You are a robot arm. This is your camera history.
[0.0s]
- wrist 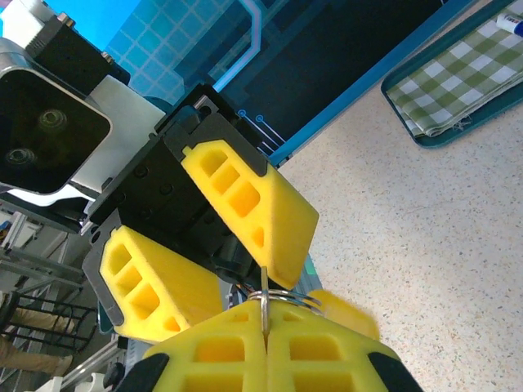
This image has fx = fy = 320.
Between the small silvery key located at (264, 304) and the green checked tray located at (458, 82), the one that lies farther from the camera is the green checked tray.
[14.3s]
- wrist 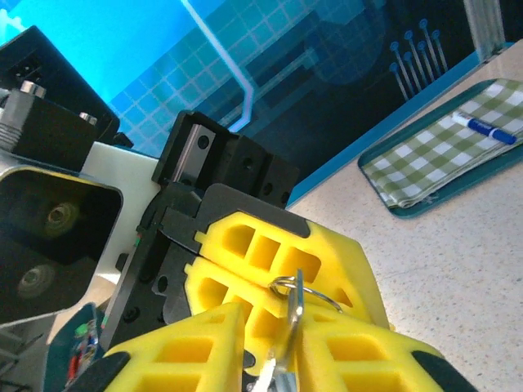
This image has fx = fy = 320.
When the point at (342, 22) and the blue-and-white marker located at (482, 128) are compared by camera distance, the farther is the point at (342, 22).
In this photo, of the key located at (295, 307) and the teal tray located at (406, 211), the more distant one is the teal tray.
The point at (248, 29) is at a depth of 605 mm.
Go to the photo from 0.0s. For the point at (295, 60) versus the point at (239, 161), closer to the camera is the point at (239, 161).
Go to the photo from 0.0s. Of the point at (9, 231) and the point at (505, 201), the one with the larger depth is the point at (9, 231).
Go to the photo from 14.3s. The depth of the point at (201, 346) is 72 mm.
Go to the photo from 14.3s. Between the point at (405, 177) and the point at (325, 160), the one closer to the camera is the point at (405, 177).
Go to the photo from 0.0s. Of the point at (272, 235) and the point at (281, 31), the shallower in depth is the point at (272, 235).
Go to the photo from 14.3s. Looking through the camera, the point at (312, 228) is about 98 mm away.
